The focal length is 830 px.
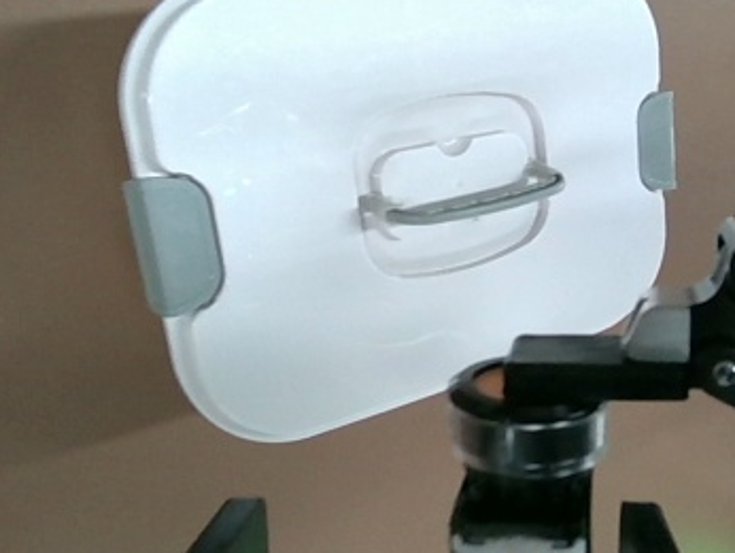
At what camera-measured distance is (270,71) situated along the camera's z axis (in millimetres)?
398

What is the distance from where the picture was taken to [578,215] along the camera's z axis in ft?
1.629

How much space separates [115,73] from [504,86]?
0.235 meters

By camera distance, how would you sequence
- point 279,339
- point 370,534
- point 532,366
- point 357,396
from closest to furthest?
point 532,366 < point 279,339 < point 357,396 < point 370,534

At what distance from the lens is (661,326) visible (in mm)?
178

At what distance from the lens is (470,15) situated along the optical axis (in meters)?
0.438

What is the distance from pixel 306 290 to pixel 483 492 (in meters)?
0.243

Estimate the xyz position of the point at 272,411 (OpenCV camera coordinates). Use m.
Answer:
(-0.047, 0.069, 0.434)

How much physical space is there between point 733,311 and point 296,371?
288 mm

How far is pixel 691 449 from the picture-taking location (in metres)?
0.821

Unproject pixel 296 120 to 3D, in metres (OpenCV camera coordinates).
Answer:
(-0.034, -0.076, 0.409)

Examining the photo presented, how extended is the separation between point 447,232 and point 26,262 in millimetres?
251

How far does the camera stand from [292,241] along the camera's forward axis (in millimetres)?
419

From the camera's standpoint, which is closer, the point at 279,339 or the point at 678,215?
the point at 279,339

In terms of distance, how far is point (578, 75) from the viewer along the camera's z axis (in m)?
0.476

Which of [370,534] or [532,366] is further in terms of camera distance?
[370,534]

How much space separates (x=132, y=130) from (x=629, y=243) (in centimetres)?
30.9

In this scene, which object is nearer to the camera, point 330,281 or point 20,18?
point 330,281

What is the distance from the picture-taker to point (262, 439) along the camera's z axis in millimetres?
442

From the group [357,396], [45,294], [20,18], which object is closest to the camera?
[357,396]

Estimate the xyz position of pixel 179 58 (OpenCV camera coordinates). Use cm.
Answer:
(-8.2, -9.7, 37.9)

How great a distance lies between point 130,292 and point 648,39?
0.364m

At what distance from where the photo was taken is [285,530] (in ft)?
2.065
